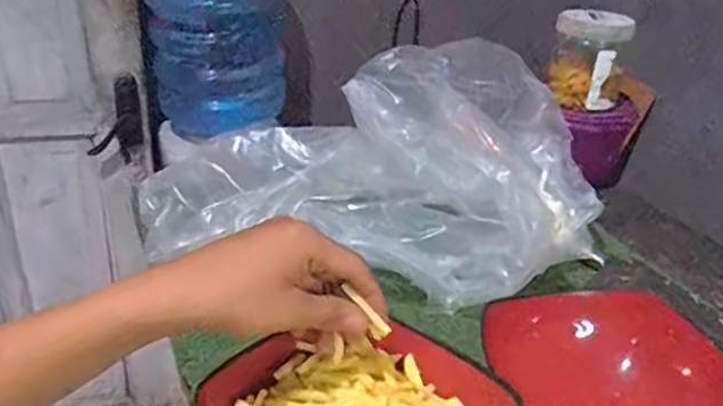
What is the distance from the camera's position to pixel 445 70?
0.681m

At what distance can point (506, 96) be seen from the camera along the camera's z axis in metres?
0.707

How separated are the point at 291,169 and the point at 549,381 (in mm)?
297

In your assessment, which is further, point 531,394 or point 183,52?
point 183,52

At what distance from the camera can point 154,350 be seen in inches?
66.00

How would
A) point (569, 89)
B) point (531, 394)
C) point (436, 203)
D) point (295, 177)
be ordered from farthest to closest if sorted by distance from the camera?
1. point (569, 89)
2. point (436, 203)
3. point (295, 177)
4. point (531, 394)

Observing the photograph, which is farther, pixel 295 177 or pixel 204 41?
pixel 204 41

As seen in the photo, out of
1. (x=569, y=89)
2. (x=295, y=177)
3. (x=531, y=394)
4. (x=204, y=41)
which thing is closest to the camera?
(x=531, y=394)

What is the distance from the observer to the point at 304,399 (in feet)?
1.414

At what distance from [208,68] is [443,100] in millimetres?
792

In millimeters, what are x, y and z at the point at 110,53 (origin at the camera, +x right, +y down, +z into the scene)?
(-490, -292, 1326)

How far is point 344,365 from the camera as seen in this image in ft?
1.518

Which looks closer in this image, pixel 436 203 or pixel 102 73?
pixel 436 203

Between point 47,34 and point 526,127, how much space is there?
37.95 inches

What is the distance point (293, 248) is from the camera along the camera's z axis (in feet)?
1.267

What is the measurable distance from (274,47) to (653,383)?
3.475 ft

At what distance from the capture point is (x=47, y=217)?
4.884 ft

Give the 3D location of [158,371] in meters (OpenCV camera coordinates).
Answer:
(-0.513, 0.426, 1.712)

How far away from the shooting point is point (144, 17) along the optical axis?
4.222 ft

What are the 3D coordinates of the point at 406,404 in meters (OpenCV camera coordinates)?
(0.029, 0.129, 0.428)

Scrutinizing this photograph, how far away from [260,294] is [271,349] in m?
0.099

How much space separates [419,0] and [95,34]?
0.715 meters

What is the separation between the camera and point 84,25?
1266mm
